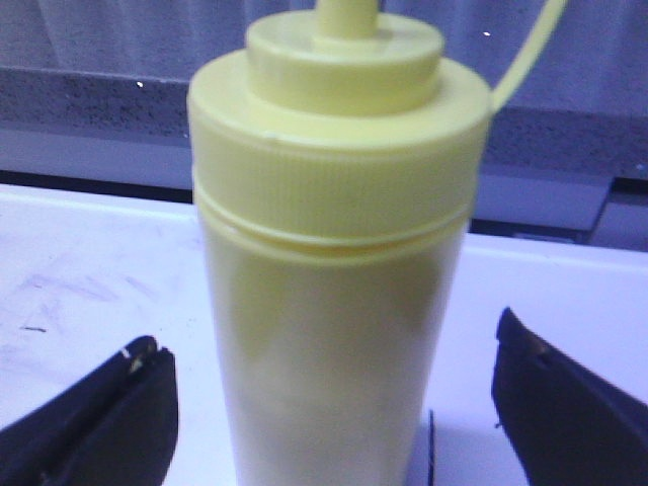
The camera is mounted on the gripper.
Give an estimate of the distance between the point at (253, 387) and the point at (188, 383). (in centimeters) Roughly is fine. 12 cm.
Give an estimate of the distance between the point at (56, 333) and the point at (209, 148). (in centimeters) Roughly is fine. 22 cm.
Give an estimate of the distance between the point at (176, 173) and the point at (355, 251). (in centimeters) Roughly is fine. 29 cm.
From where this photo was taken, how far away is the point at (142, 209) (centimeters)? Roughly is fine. 36 cm.
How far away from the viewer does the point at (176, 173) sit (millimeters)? 362 mm.
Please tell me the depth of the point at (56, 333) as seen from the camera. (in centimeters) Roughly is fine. 26 cm.
